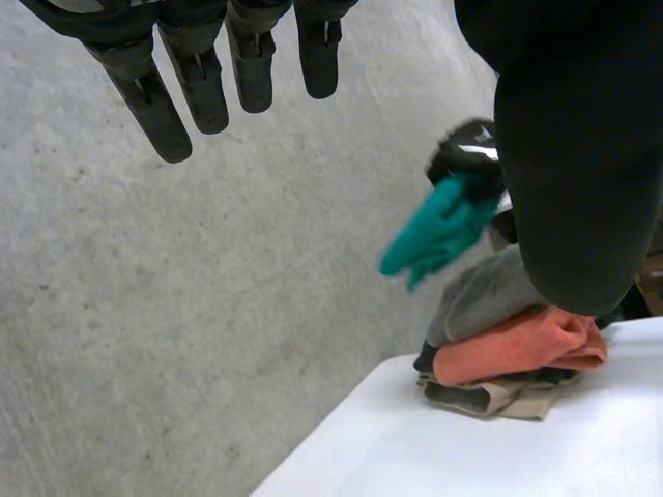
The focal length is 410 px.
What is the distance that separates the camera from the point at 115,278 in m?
0.604

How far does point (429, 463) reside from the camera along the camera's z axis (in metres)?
0.529

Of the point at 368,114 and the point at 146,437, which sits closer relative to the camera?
the point at 146,437

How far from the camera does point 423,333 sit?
114.1 centimetres

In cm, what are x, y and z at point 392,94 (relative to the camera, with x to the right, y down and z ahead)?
(20.8, -55.1, 142.0)

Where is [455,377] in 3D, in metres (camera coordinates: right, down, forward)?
(0.180, 0.185, 0.596)

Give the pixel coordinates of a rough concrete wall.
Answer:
[156,312]

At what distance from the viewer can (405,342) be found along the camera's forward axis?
42.13 inches

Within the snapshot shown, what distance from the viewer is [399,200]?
4.115 feet

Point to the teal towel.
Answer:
(440, 229)

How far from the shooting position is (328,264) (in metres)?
0.945

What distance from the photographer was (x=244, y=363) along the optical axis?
0.718m

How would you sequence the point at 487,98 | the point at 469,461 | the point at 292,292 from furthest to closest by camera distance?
the point at 487,98 > the point at 292,292 > the point at 469,461

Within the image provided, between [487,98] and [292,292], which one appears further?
[487,98]

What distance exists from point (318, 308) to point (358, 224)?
28.8 centimetres

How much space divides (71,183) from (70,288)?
158mm

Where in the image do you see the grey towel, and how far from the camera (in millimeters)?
[487, 300], 576 millimeters

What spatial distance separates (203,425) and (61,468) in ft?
0.627

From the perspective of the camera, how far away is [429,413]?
2.125 ft

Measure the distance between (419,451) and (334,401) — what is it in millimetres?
303
